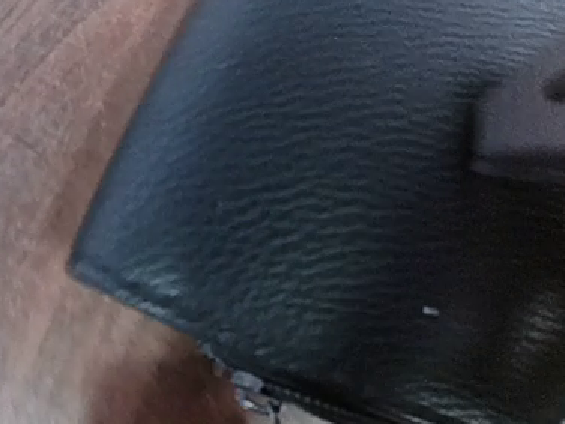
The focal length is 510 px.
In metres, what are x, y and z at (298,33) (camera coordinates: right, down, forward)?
(0.003, -0.033, 0.091)

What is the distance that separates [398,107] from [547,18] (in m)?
0.053

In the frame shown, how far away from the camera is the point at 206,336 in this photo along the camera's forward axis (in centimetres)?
8.1

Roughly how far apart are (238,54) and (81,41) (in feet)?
0.147

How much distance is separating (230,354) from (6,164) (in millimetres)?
66

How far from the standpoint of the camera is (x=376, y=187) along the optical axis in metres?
0.086

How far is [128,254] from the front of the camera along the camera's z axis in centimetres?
8.2

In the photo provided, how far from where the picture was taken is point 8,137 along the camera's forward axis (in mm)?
101

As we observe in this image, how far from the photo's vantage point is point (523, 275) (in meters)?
0.085

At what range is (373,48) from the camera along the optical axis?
92 mm

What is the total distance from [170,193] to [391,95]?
0.043 m

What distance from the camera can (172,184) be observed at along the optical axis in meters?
0.084

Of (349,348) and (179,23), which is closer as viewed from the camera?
(349,348)

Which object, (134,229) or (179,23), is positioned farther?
(179,23)

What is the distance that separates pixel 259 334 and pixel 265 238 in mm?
16

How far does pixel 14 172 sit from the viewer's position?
0.330ft

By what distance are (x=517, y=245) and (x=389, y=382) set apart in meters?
0.034

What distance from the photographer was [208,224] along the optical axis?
8.3 cm

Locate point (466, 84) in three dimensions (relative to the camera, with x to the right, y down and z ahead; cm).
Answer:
(3.6, -2.5, 9.3)

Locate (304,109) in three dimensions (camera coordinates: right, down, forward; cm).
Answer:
(0.4, -1.8, 8.8)
